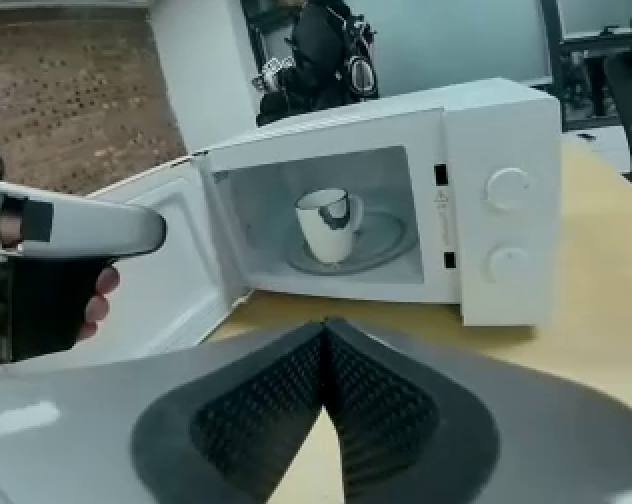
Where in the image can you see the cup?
[329, 223]

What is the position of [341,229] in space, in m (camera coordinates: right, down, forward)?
(0.034, -0.031, 0.417)

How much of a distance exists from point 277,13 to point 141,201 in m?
2.86

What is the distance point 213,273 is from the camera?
1.470 ft

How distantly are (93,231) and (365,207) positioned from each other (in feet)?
1.69

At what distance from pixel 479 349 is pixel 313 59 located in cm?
125.5

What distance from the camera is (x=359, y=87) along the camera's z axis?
1194 millimetres

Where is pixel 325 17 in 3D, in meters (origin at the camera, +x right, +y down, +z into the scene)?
(0.031, -1.013, 1.058)

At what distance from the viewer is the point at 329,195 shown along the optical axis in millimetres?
443

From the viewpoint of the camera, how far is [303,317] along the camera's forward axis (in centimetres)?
43.9

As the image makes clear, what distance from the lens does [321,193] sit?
1.477 feet

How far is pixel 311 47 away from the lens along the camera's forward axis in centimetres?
110.7

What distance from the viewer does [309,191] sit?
0.67m

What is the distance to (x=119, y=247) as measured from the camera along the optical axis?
0.15m
